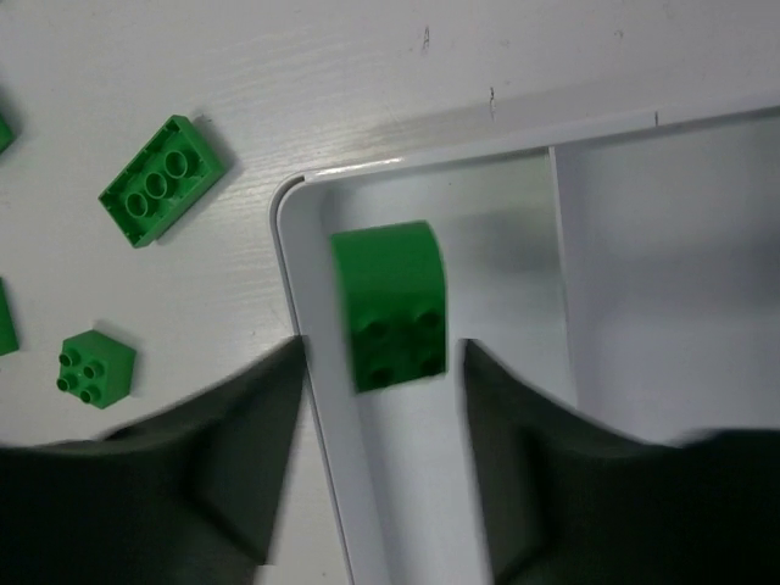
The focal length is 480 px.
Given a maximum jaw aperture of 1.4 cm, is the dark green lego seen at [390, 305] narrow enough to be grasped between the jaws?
No
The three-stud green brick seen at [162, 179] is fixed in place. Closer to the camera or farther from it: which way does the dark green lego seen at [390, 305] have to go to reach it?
farther
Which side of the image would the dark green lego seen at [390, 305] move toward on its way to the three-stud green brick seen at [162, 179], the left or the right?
left
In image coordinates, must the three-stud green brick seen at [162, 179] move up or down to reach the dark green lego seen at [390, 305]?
down
